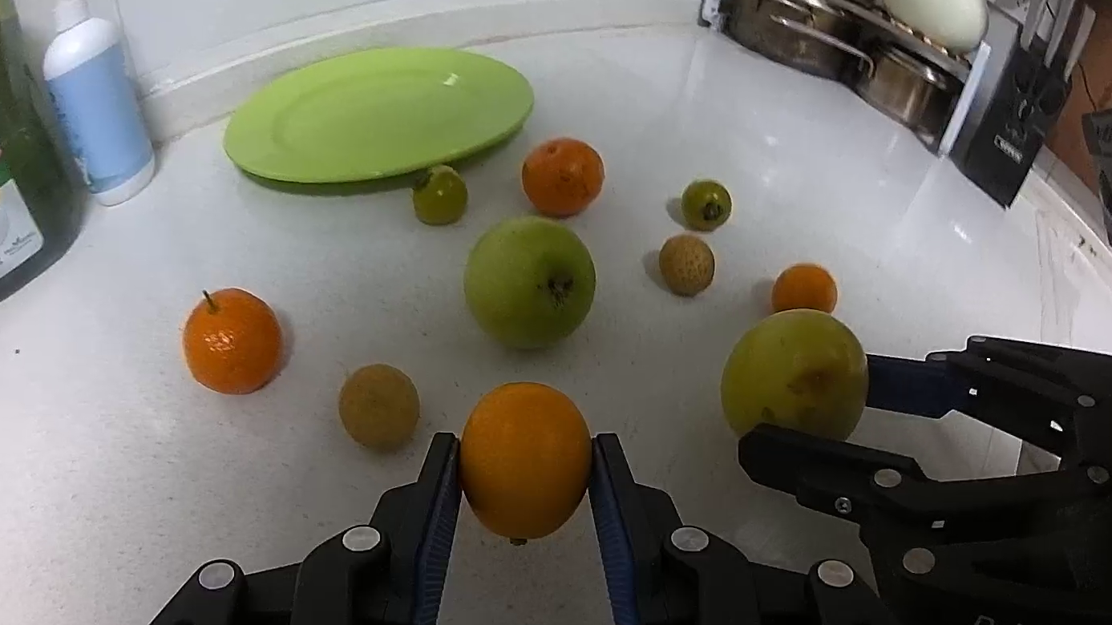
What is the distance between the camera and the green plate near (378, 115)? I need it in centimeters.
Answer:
About 31.9 centimeters
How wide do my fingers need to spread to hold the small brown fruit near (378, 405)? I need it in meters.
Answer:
About 0.028 meters
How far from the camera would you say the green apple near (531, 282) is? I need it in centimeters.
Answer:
About 16.7 centimeters
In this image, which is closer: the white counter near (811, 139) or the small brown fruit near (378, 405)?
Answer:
The small brown fruit
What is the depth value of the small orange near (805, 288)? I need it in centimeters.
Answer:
About 19.7 centimeters
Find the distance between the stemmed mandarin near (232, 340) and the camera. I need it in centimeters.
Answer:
About 15.3 centimeters
